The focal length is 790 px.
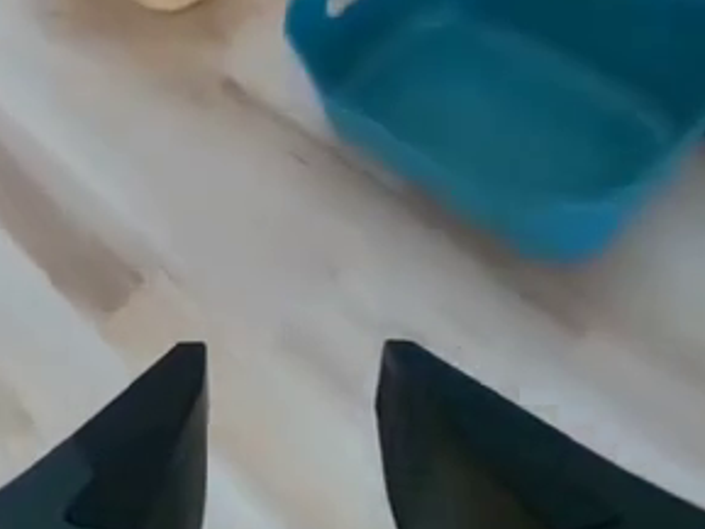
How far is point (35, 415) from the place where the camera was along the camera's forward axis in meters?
0.312

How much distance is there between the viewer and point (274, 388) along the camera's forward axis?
309 mm

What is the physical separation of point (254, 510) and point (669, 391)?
0.151m

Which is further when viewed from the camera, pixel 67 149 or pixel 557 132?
pixel 67 149

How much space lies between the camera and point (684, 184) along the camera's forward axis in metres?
0.334

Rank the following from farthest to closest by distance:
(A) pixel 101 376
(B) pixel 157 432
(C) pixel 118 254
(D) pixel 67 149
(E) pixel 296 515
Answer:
(D) pixel 67 149
(C) pixel 118 254
(A) pixel 101 376
(E) pixel 296 515
(B) pixel 157 432

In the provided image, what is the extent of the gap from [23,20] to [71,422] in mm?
249

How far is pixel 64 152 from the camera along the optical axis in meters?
0.377

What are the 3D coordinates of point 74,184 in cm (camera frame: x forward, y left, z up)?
(36.7, 13.5, 3.9)

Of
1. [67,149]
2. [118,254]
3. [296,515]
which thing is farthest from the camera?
[67,149]

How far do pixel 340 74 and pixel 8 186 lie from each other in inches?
6.73

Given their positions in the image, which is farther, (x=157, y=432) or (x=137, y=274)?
(x=137, y=274)

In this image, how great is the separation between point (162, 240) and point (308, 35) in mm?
109

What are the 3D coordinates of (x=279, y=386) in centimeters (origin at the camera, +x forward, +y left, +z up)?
(31.0, 3.0, -4.7)

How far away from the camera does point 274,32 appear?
0.399 m

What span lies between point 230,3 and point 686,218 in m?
0.241

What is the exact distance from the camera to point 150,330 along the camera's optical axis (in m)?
0.326

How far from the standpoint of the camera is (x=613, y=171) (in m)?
0.335

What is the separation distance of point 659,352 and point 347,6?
0.615 ft

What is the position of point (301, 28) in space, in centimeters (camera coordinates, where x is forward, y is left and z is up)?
(32.9, 2.2, 9.9)

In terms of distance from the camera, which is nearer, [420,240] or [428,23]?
[420,240]

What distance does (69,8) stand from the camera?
42.8 cm

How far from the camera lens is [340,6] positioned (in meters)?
0.362
